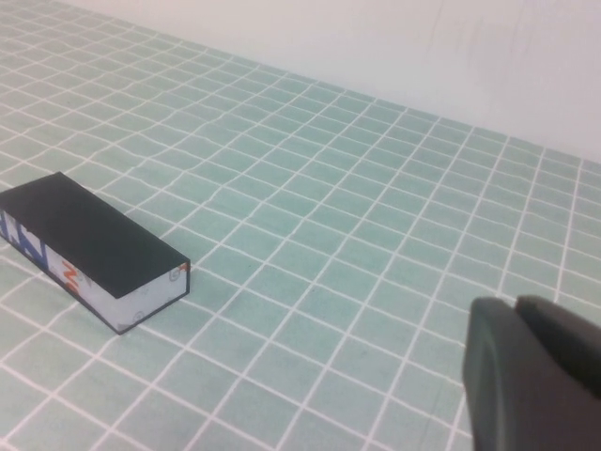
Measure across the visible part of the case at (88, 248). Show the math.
Physical span ~ 7.3 cm
Opposite edges: (59, 284), (119, 212)
Span in pixels = sqrt((119 - 59)**2 + (284 - 212)**2) = 94 px
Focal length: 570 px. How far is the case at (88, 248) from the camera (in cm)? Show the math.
Depth = focal length * physical span / span in pixels = 570 * 7.3 / 94 = 44.3 cm
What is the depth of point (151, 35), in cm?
90.6
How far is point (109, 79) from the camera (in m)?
0.76
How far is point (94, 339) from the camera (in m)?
0.42
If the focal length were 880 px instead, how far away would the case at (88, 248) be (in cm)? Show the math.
Depth = focal length * physical span / span in pixels = 880 * 7.3 / 94 = 68.3 cm
